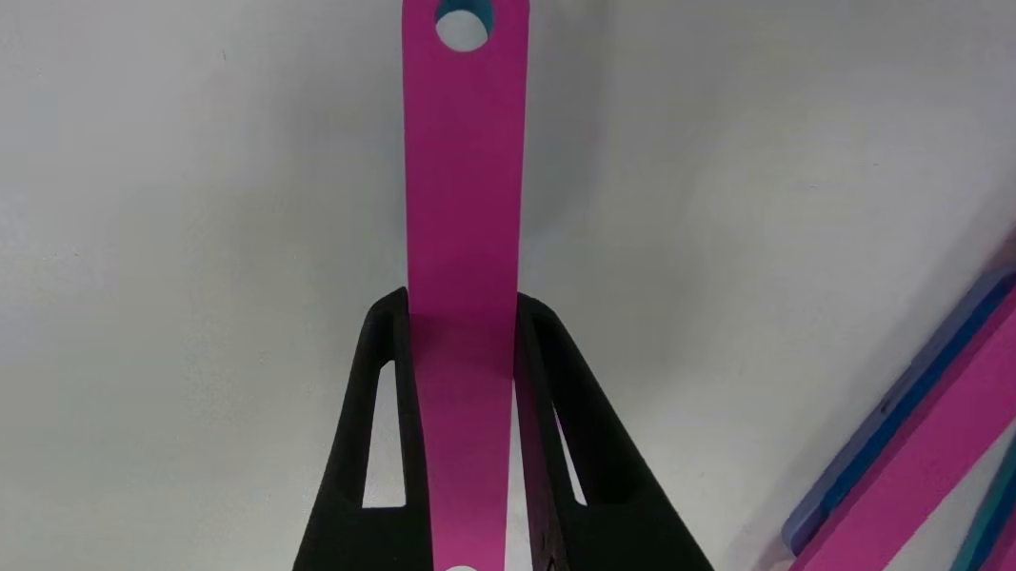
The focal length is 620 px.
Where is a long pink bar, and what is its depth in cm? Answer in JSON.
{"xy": [465, 190], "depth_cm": 10.6}
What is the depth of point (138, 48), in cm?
12.1
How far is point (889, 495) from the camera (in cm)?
14.7
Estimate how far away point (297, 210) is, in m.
0.132
